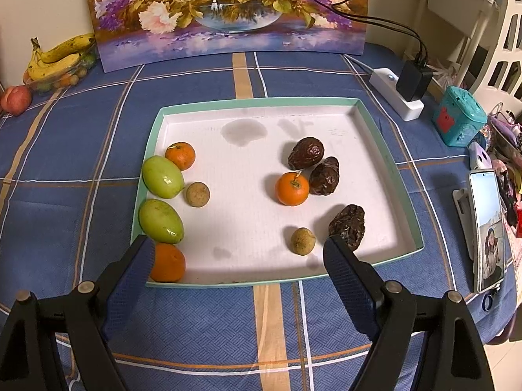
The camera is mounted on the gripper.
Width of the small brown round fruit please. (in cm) 2.8
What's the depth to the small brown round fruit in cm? 24.1
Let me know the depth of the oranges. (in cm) 26.5
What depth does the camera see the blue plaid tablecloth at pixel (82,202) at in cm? 26.5
